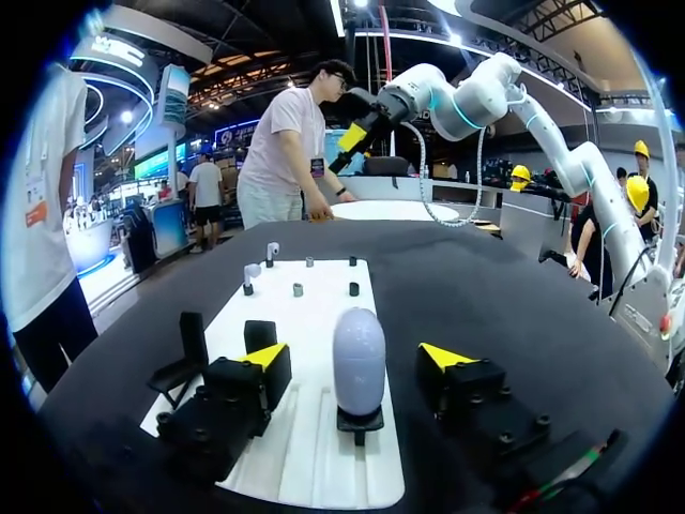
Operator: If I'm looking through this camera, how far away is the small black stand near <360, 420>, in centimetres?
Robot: approx. 8.0 cm
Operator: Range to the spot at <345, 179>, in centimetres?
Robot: approx. 134.9 cm
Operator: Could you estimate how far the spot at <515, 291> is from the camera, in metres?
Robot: approx. 0.233 m
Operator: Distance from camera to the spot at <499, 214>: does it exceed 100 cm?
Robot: yep
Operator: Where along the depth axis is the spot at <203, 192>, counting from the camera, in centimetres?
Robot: approx. 217.5 cm
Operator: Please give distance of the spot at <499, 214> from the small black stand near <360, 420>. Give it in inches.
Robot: approx. 103.3 in
